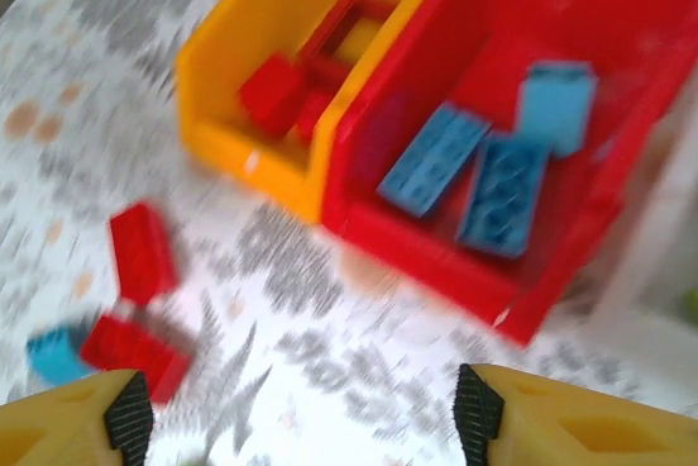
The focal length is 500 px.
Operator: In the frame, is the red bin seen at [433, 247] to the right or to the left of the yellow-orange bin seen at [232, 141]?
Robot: right
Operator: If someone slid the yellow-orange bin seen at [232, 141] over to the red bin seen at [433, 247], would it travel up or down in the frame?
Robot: down
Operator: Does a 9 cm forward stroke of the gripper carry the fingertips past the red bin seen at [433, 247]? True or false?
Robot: false
